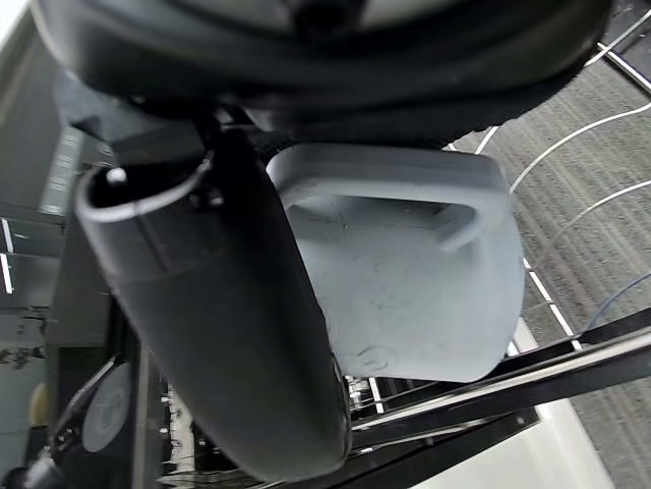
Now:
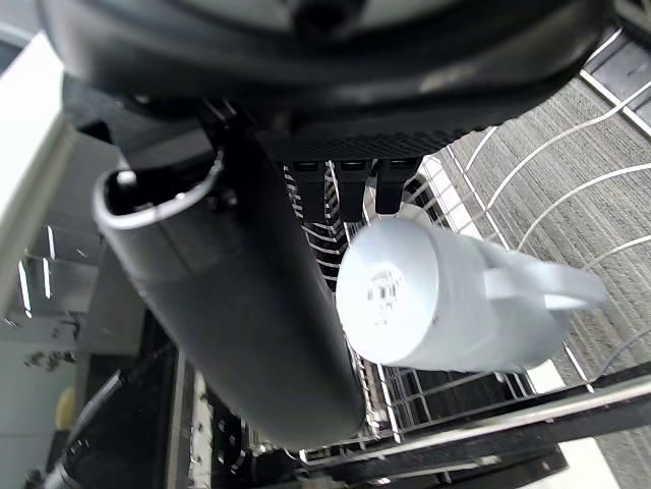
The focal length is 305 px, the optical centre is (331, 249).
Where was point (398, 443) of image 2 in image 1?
[381, 414]
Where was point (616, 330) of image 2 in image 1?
[584, 289]
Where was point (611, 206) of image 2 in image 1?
[580, 168]
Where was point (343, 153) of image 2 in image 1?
on the gripper
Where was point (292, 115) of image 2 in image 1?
on the gripper
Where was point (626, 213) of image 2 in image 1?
[593, 175]
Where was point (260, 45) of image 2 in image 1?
on the gripper
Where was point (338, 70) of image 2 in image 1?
on the gripper
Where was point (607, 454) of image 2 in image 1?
[577, 407]
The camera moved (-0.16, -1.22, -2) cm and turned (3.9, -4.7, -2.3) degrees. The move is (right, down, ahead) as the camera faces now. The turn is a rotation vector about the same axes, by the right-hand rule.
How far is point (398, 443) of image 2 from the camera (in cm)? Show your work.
Same point in image 1: (381, 414)
Lens distortion: small
Corrected for the turn = (381, 414) rotated by (-3.9, 4.7, 2.3) degrees = (402, 448)
Parallax in y = 448 - 443 = 5 px, too small to triangulate
Estimated depth ≈ 23.6 cm
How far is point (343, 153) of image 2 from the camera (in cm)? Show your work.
Same point in image 1: it moves with the camera, so can't triangulate
Estimated depth ≈ 8.1 cm
